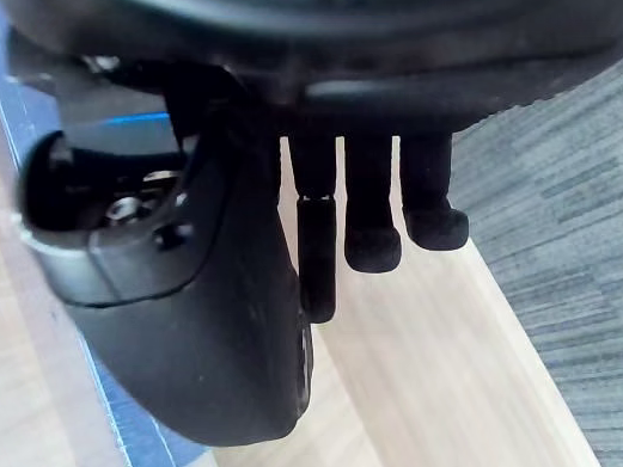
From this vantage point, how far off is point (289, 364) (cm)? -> About 7.5 centimetres.
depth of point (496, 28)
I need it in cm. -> About 4.4 centimetres.
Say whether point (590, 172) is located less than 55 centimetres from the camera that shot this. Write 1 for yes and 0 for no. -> 1
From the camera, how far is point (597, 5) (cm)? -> About 4.4 centimetres.
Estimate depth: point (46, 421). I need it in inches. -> About 16.3 inches.
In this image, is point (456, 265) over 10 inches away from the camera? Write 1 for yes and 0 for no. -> 1
